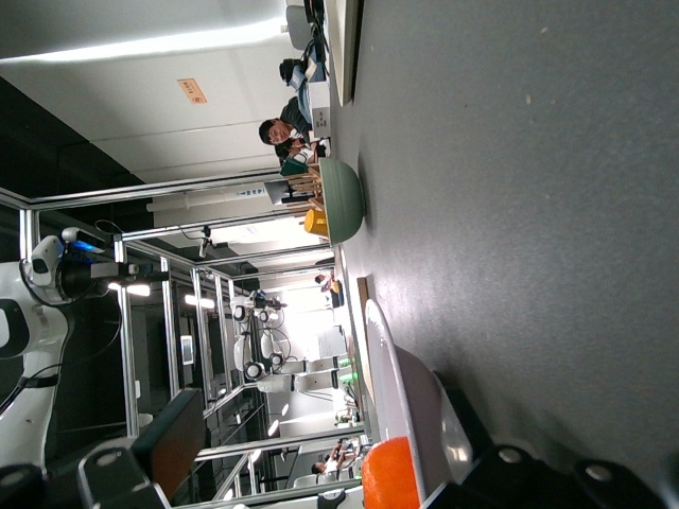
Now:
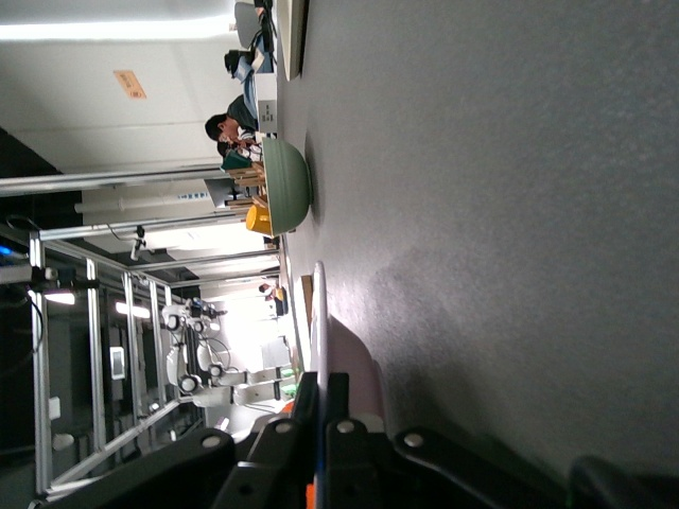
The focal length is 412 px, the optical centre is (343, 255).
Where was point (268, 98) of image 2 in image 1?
[322, 105]
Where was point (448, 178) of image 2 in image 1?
[459, 240]
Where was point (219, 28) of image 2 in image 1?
[271, 30]
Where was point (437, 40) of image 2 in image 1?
[449, 145]
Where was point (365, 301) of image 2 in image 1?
[414, 311]
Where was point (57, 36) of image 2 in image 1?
[129, 52]
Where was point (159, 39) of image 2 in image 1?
[217, 46]
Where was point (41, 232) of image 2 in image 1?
[123, 234]
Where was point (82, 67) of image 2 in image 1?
[150, 78]
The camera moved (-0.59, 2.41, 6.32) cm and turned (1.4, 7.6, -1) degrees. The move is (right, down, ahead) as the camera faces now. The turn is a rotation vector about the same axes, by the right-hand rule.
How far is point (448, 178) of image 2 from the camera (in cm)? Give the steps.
In image 1: (459, 240)
Lens distortion: small
Without the rotation = (459, 240) rotated by (-1.4, -7.6, 1) degrees = (402, 252)
Disparity in y = 252 − 178 = 74 px
Pixels from centre = 252 − 255 = -3 px
Depth = (focal length × move down − pixels from centre × move ahead) ÷ disparity = (412 × 2.41 − (-3) × 6.32) ÷ 74 = (992.92 − (-18.96)) ÷ 74 = 1011.88 ÷ 74 = 13.7 cm
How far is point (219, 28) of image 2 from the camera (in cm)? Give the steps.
In image 1: (271, 30)
Lens distortion: small
Without the rotation = (271, 30) rotated by (-1.4, -7.6, 1) degrees = (218, 34)
Disparity in y = 34 − 28 = 6 px, too small to triangulate
Depth by eye ≈ 318.3 cm
